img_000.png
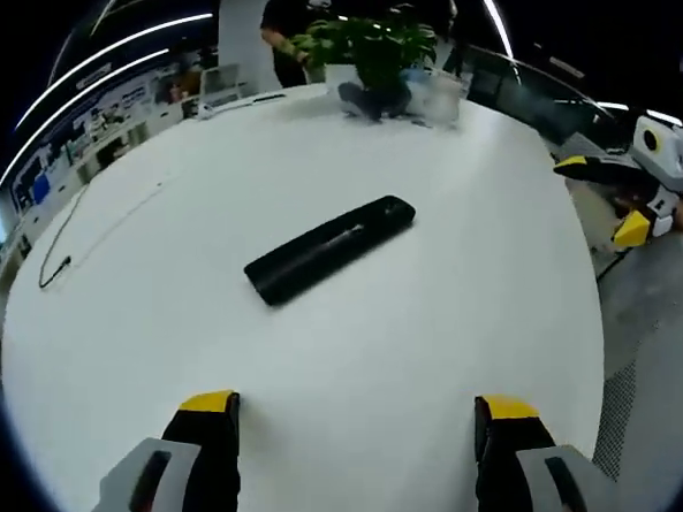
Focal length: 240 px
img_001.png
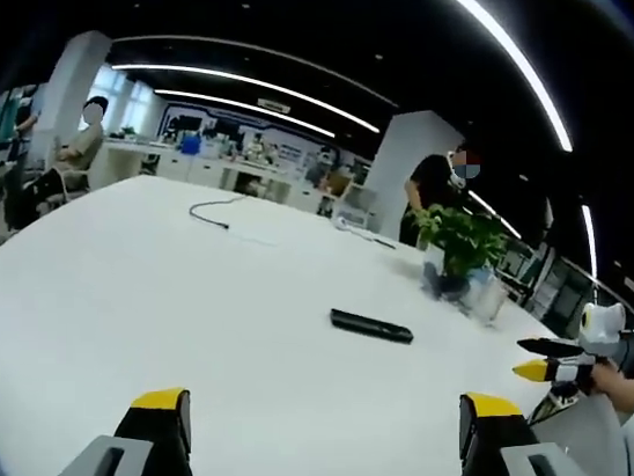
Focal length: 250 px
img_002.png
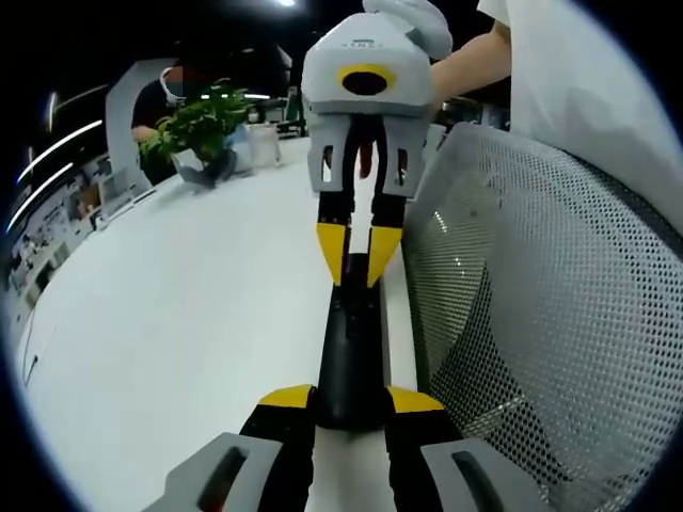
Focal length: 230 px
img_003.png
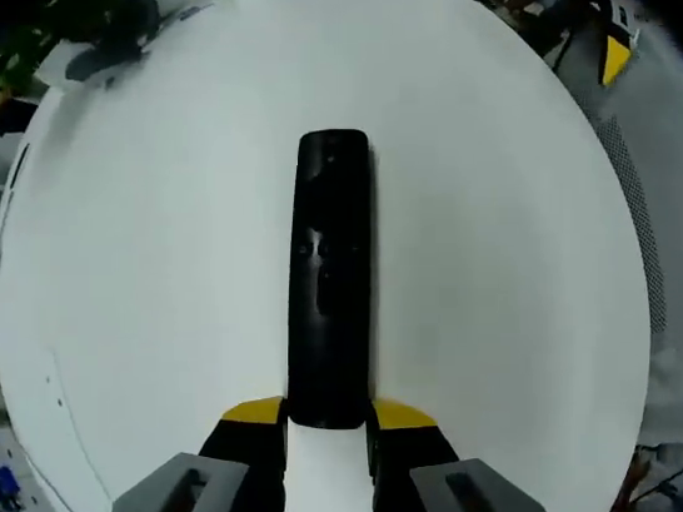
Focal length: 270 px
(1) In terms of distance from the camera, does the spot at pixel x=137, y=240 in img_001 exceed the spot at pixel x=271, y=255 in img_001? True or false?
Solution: false
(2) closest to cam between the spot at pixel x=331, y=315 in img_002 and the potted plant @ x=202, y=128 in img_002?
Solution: the spot at pixel x=331, y=315 in img_002
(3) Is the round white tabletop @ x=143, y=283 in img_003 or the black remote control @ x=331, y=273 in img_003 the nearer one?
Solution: the black remote control
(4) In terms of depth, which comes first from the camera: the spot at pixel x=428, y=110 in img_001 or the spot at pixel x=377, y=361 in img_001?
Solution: the spot at pixel x=377, y=361 in img_001
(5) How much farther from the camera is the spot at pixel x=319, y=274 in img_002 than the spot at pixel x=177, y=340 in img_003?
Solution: 8 centimetres
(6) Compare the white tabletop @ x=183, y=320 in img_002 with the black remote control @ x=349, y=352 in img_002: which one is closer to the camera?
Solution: the black remote control
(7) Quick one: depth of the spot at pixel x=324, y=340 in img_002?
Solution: about 15 centimetres
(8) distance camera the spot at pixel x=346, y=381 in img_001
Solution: about 25 centimetres
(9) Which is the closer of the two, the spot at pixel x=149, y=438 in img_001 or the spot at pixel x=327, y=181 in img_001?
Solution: the spot at pixel x=149, y=438 in img_001
